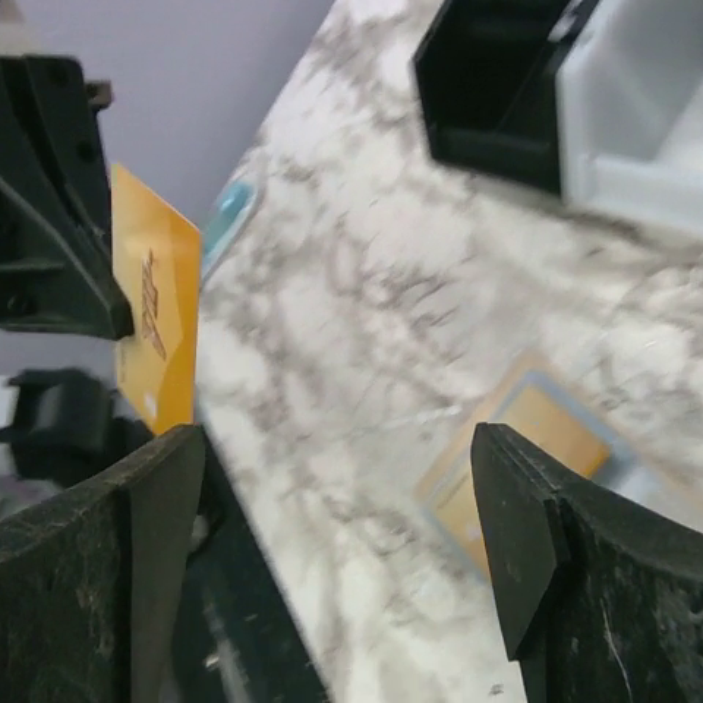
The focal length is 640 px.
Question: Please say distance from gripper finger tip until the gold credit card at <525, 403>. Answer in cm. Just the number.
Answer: 19.0

